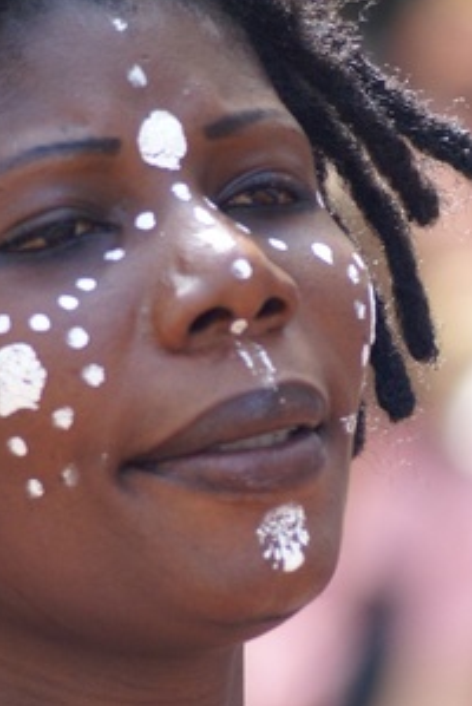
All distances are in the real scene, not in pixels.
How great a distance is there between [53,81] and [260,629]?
49cm

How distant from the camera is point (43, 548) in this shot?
16.4ft

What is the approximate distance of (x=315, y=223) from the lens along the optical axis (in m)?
5.32

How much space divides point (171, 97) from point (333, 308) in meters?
0.25

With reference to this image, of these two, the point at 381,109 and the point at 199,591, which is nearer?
the point at 199,591

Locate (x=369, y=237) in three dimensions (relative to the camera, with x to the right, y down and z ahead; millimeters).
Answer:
(135, -117, 6101)

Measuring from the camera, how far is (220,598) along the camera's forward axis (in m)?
4.95

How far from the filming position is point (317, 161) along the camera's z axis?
5.79 metres

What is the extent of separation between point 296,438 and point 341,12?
1169 millimetres

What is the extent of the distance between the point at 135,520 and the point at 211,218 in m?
0.29

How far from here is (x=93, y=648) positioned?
5129mm

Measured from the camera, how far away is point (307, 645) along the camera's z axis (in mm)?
11437

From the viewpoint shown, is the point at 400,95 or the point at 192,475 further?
the point at 400,95

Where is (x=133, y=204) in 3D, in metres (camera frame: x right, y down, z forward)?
(-0.09, -0.13, 5.08)

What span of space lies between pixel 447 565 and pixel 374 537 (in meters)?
0.24

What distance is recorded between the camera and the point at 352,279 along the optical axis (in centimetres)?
531

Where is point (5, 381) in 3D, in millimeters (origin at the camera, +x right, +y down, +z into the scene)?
(-191, 24, 5008)

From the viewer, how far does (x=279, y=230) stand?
5242 millimetres

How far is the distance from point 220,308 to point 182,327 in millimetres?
36

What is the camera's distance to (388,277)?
612 centimetres
